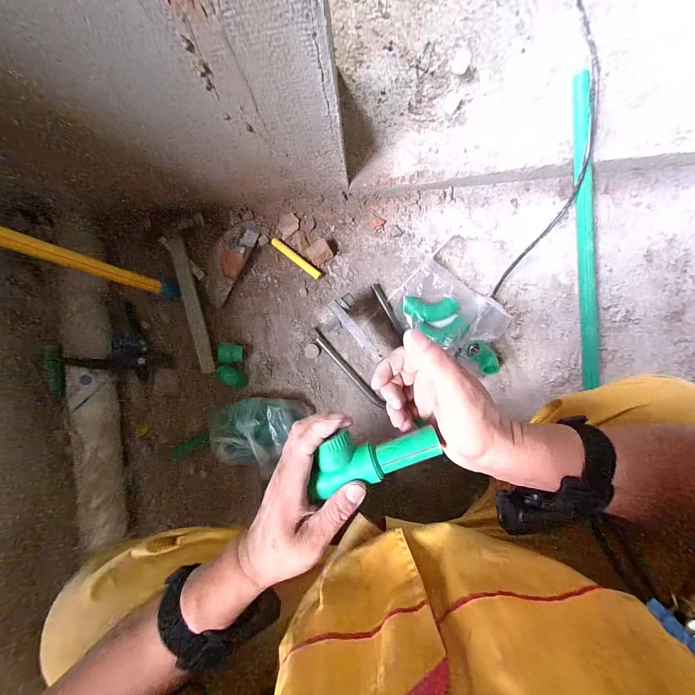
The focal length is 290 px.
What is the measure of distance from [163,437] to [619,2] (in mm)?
1225

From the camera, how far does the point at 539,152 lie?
1.750 feet

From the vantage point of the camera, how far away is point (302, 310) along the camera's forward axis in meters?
0.61

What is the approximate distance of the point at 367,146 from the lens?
0.55 meters

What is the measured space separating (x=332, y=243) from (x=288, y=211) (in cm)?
10.9

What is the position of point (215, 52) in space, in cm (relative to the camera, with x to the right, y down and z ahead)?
(-13.7, -30.8, 30.4)

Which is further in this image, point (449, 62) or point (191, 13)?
point (449, 62)

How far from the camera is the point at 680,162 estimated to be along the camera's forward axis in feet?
1.73

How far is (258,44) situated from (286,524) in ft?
1.50

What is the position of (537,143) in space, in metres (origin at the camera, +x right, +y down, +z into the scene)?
(0.348, -0.373, 0.534)

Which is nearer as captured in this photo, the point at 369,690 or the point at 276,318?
the point at 369,690

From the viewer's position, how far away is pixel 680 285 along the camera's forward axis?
0.56 meters

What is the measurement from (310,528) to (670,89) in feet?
2.90

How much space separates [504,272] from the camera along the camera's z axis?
58.2 cm

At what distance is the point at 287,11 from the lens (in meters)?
0.27

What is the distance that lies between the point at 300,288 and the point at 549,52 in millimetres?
618

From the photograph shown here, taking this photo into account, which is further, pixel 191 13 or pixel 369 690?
pixel 191 13

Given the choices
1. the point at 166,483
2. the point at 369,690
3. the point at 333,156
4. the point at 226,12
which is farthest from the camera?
the point at 166,483

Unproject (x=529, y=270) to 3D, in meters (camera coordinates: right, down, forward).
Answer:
(0.363, -0.153, 0.583)

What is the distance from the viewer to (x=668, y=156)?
526 mm

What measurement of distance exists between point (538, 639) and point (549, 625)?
0.038 feet

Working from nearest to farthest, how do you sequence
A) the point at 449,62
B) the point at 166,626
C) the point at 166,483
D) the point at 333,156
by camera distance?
the point at 166,626 → the point at 333,156 → the point at 449,62 → the point at 166,483

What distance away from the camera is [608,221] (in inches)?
22.40
